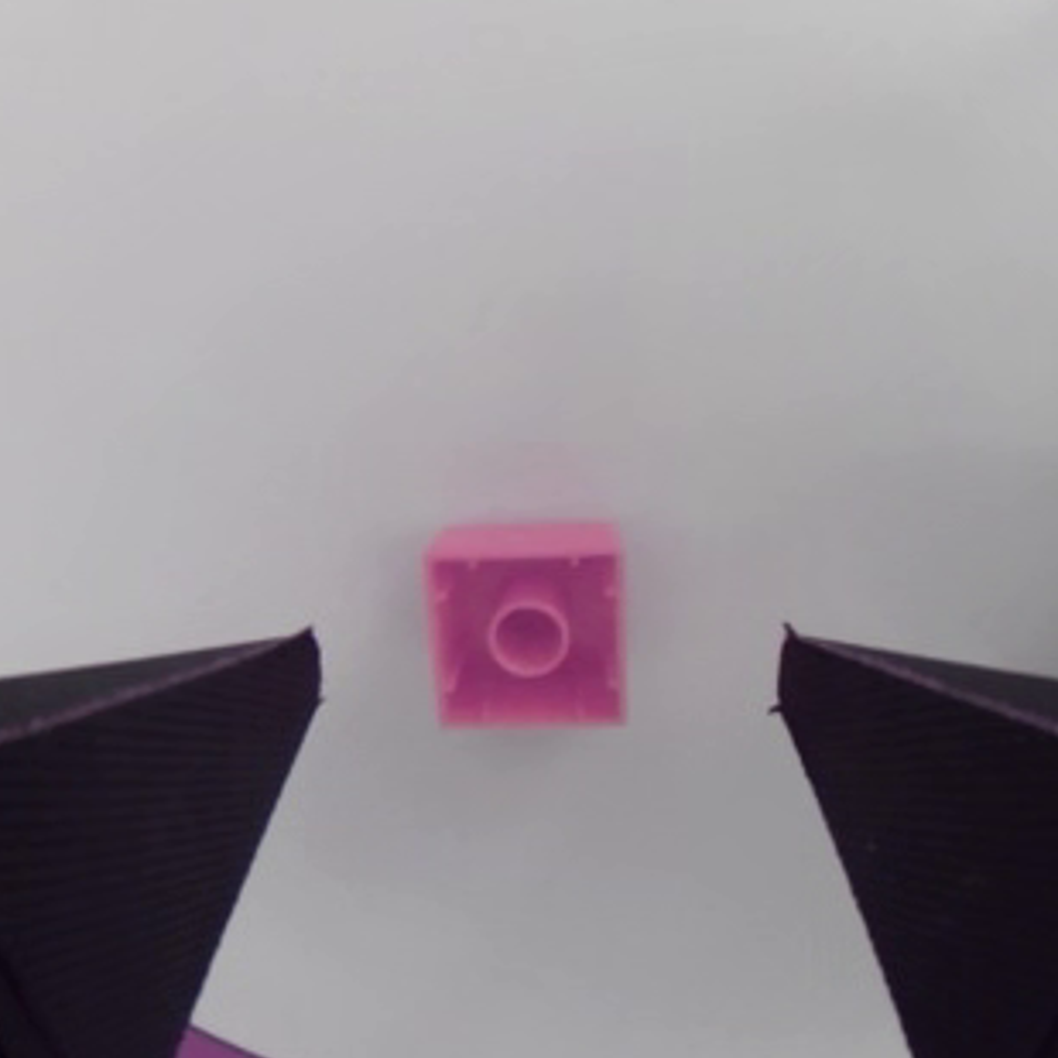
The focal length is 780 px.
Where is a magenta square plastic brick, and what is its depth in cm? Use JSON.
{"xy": [522, 576], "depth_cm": 12.7}
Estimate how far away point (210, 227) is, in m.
0.139
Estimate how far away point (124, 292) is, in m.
0.141
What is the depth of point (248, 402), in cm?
14.3
